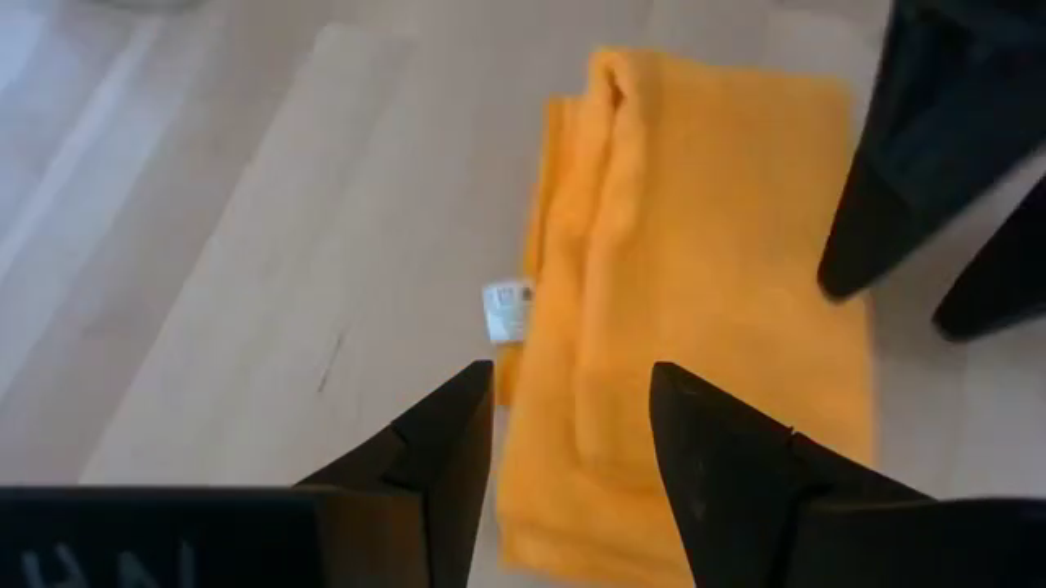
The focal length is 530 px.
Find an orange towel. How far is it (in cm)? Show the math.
Pixel: (698, 152)
Edge pixels: (531, 318), (865, 318)
Apparent span = 865 - 531 = 334 px
True span ≈ 10.8 cm
Distance from the camera = focal length * true span / apparent span = 530 * 10.8 / 334 = 17.1 cm
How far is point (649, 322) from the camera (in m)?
0.163
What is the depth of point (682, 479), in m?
0.089
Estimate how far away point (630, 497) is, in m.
0.149
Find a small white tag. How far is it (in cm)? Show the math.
Pixel: (507, 294)
Edge pixels: (508, 281), (508, 342)
Apparent span = 342 - 281 = 61 px
True span ≈ 2.2 cm
Distance from the camera = focal length * true span / apparent span = 530 * 2.2 / 61 = 19.1 cm
